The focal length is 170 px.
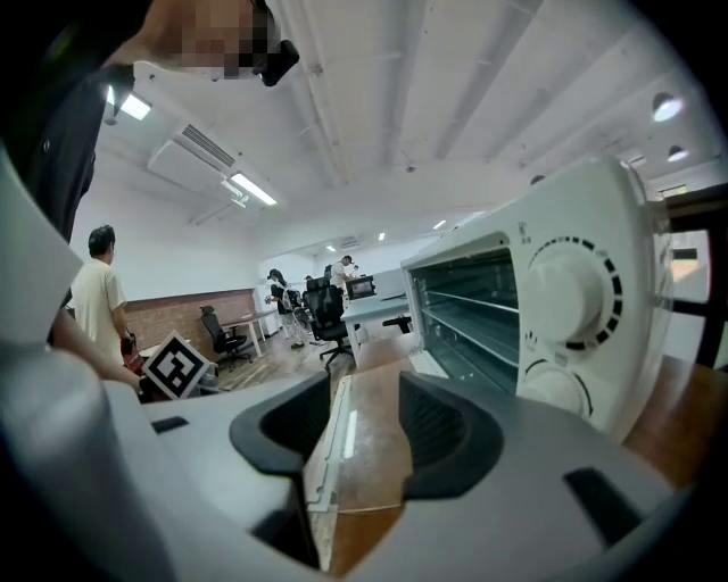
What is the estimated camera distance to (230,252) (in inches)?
129.17

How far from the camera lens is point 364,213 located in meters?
3.88

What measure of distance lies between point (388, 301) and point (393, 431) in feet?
3.85

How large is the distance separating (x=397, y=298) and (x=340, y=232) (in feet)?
9.89

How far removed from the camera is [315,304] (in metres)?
2.28

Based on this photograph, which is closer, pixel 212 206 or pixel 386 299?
pixel 386 299

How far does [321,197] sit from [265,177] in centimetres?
139.5

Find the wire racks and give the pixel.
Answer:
(472,314)

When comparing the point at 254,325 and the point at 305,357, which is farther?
the point at 254,325

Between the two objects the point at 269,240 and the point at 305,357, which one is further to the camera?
the point at 269,240

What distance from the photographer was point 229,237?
3.27 metres

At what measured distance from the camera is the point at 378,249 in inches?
255.92

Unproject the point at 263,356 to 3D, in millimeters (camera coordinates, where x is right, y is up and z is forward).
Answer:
(-1801, -1231, 2702)

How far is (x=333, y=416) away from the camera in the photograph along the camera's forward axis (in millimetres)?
287

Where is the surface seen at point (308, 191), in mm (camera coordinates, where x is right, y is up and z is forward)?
(-1318, 2324, 3700)

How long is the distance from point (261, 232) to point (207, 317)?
2558mm

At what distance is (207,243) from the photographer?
8.726 feet

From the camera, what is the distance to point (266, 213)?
385.3 centimetres
